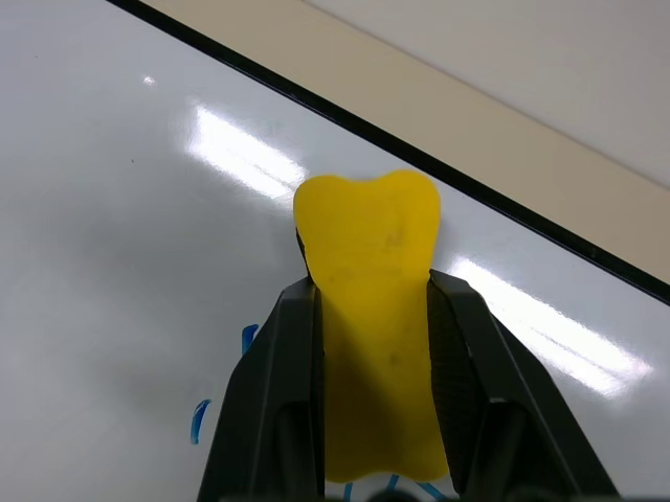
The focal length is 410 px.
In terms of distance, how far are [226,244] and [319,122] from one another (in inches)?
1.69

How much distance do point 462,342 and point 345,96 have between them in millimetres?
78

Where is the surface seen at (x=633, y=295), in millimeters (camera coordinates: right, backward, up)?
(80, -107, -12)

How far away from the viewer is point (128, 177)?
0.389 feet

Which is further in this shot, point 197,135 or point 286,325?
point 197,135

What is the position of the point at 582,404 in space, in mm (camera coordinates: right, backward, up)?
(64, -104, -39)

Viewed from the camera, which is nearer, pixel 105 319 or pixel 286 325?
pixel 286 325

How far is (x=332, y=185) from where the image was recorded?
3.83 inches

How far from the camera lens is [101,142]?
0.120 meters

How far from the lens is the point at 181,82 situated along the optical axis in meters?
0.121

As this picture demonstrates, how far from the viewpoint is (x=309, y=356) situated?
0.222 feet

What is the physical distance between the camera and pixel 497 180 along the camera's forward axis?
0.369 feet

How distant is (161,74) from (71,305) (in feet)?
0.235

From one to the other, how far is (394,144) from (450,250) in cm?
3.3

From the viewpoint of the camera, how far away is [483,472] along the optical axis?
0.220ft

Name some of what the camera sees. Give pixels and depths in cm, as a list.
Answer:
- glossy whiteboard (125, 209): 11.7 cm
- yellow eraser (373, 302): 9.2 cm

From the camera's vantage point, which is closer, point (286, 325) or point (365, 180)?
point (286, 325)

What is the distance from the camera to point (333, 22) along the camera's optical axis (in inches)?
4.74
